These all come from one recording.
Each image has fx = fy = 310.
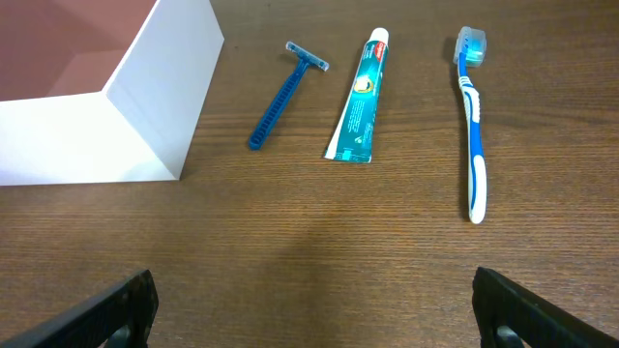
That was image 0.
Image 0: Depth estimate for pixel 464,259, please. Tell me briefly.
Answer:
Close to 0.19 meters.
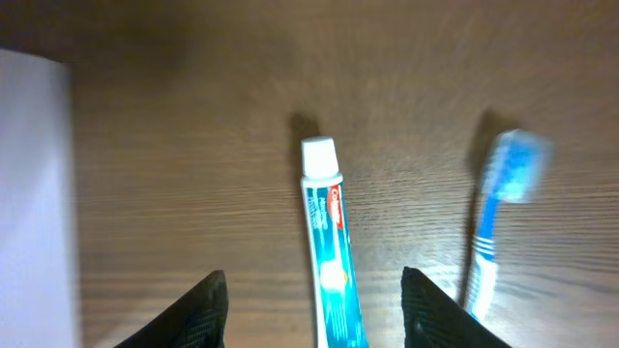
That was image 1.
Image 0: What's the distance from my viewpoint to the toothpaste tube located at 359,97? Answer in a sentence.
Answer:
It's roughly 0.25 meters from the lens.
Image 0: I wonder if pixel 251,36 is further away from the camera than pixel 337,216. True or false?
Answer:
true
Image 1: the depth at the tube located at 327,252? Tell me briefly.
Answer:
Roughly 0.17 meters.
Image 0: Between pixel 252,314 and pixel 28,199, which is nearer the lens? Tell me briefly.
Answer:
Pixel 252,314, I think.
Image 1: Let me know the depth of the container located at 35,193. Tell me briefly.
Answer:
Somewhere near 0.16 meters.
